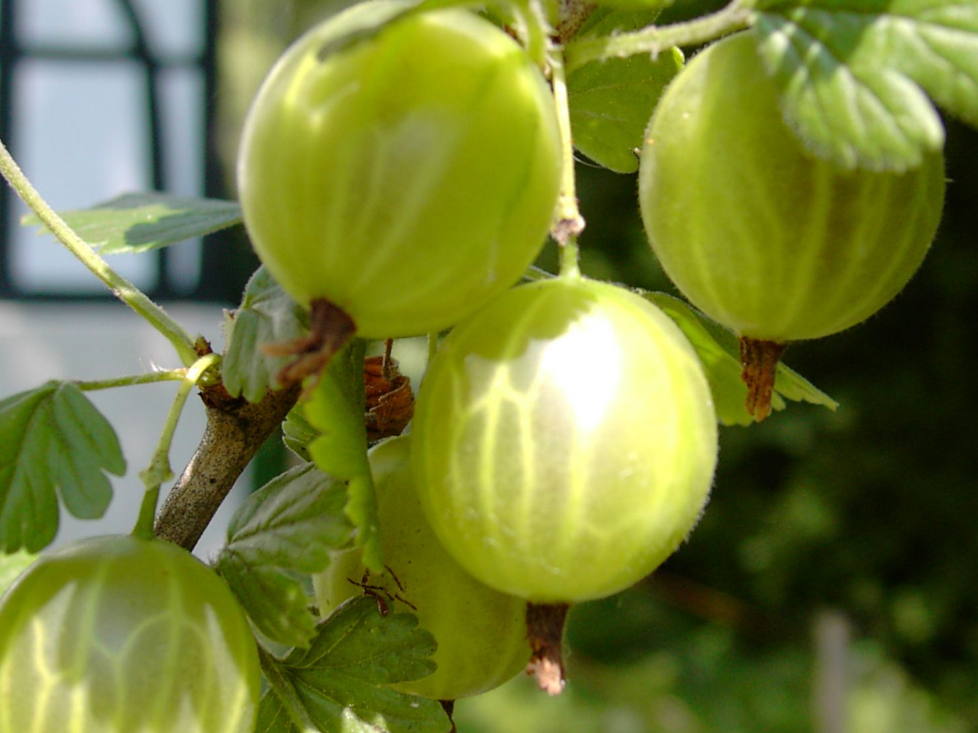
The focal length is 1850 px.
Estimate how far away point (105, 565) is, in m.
0.11
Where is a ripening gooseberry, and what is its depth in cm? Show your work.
Pixel: (775, 208)
Opposite edges: (655, 113), (889, 300)
Apparent size = √((889 − 655)² + (300 − 113)²) = 300 px
Real size ≈ 1.8 cm
Distance from the camera = focal length × real size / apparent size = 1850 × 1.8 / 300 = 11.1 cm
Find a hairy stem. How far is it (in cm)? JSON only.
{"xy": [72, 238], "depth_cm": 12.1}
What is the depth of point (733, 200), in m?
0.11
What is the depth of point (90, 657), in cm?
10.3
